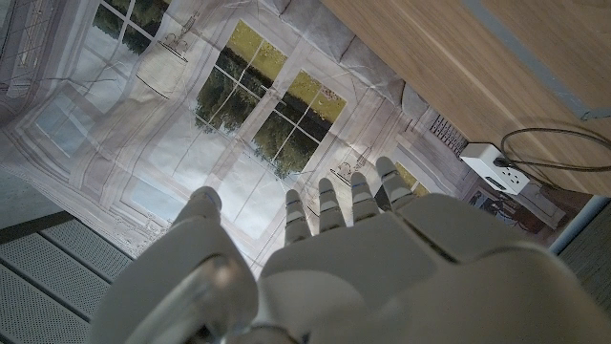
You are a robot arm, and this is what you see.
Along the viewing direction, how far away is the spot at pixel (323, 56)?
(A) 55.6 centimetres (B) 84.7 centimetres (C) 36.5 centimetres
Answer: A
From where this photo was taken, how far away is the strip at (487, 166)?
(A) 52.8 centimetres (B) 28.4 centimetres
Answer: A
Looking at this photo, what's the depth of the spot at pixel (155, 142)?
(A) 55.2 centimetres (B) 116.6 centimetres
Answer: A
